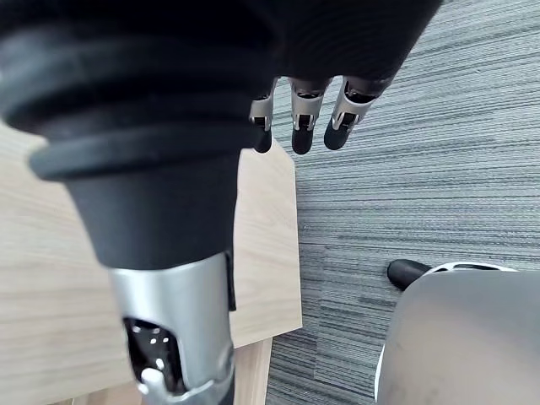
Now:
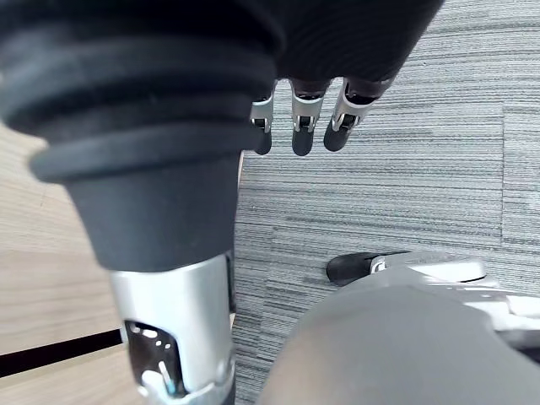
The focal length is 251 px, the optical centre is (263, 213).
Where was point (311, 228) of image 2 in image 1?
[365, 245]
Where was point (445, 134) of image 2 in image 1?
[509, 139]
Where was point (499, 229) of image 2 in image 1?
out of view
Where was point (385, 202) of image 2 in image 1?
[446, 216]
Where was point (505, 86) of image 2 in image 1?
out of view
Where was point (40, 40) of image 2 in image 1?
on the gripper
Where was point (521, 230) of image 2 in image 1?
out of view
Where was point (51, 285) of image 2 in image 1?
hidden
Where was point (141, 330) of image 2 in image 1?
on the gripper
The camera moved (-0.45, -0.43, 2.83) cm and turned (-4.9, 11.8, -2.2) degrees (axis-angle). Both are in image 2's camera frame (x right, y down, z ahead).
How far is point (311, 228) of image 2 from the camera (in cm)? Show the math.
Same point in image 1: (365, 245)
Lens distortion: small
Without the rotation = (365, 245) rotated by (4.9, -11.8, 2.2) degrees = (307, 225)
Shift in x = 307 - 311 = -4 px, too small to triangulate
Depth by eye ≈ 62.1 cm
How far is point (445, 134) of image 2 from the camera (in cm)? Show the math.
Same point in image 1: (509, 139)
Lens distortion: too large to triangulate
Depth by eye ≈ 56.3 cm
